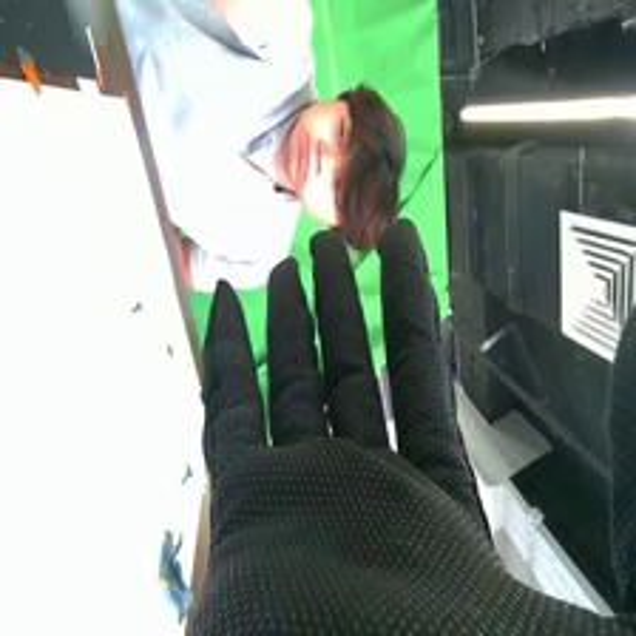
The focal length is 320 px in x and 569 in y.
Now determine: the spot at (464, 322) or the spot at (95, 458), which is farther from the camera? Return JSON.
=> {"result": "spot at (464, 322)"}
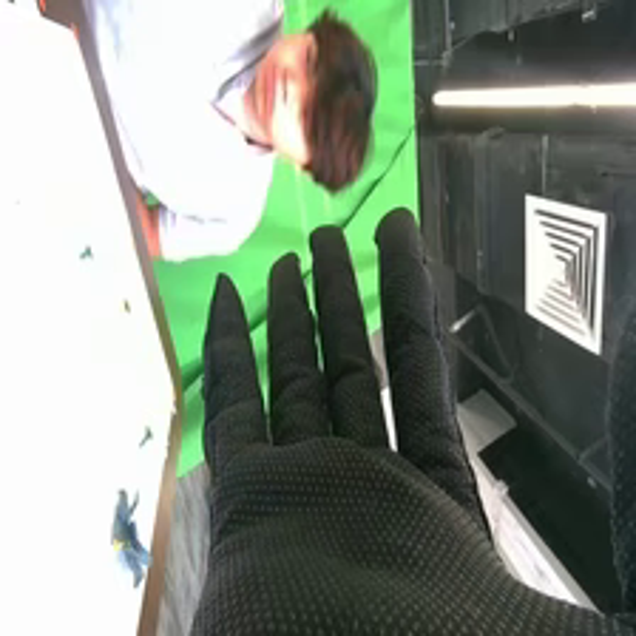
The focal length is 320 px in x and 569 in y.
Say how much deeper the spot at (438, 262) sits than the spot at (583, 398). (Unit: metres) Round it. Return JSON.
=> {"result_m": 0.7}
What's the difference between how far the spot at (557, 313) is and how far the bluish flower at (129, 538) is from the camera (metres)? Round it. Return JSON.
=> {"result_m": 1.6}
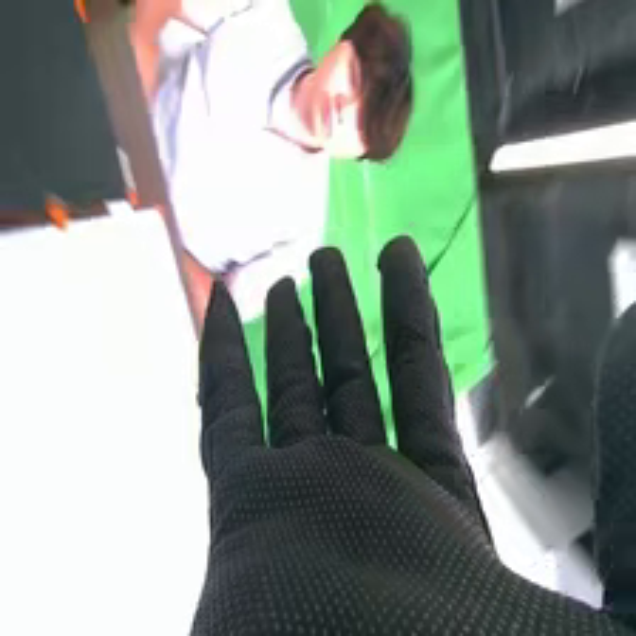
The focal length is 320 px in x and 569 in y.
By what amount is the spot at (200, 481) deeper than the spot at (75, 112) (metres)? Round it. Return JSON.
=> {"result_m": 0.1}
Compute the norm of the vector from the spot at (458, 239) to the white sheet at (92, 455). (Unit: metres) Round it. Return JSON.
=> {"result_m": 1.5}
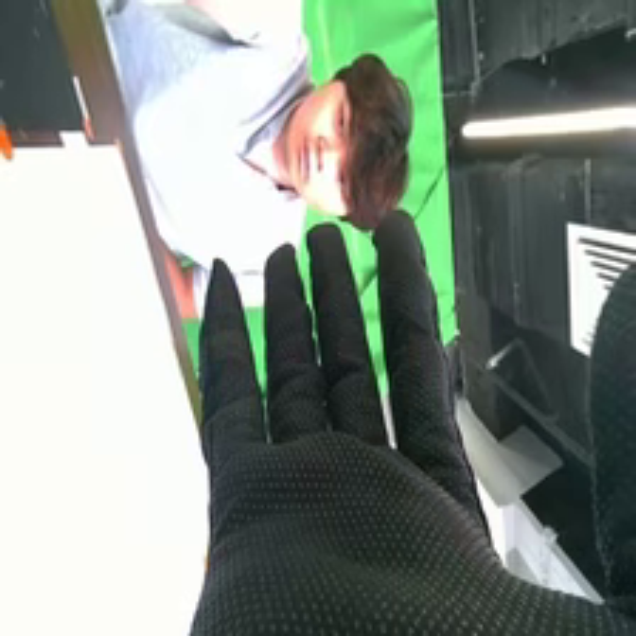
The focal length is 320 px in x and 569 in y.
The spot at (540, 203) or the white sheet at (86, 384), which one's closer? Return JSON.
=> {"result": "white sheet at (86, 384)"}
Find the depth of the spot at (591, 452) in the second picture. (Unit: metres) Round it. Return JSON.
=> {"result_m": 2.1}
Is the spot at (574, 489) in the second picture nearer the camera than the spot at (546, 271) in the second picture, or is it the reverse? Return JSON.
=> {"result": "spot at (546, 271) in the second picture"}
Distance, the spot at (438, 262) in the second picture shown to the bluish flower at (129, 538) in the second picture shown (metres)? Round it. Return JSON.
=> {"result_m": 2.8}
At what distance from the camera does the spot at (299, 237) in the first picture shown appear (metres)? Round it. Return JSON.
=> {"result_m": 1.4}
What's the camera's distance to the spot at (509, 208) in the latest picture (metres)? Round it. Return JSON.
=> {"result_m": 2.2}
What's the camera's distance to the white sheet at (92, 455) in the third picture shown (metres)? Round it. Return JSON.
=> {"result_m": 0.2}
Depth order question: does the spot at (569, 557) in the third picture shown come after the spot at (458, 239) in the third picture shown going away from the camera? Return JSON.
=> {"result": true}
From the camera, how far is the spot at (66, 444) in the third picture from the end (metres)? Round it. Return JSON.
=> {"result_m": 0.2}
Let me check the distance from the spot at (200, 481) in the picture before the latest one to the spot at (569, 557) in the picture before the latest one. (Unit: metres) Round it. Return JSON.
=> {"result_m": 3.1}
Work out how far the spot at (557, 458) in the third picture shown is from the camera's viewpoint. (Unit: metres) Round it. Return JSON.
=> {"result_m": 2.8}
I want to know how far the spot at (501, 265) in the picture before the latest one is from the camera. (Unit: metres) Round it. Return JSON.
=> {"result_m": 2.4}
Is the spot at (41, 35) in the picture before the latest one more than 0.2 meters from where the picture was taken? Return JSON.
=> {"result": true}
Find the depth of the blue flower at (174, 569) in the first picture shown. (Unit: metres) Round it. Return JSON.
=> {"result_m": 0.3}
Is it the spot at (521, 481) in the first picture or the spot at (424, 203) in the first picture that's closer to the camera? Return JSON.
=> {"result": "spot at (424, 203) in the first picture"}
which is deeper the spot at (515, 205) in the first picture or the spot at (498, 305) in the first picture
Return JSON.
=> {"result": "spot at (498, 305) in the first picture"}
